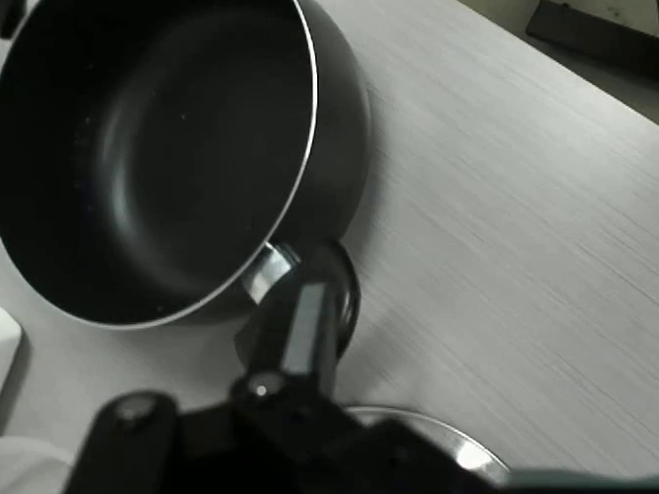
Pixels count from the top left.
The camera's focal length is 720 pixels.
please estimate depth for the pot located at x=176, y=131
56.3 centimetres.

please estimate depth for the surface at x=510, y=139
43.7 centimetres.

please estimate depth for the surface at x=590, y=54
125.4 centimetres.

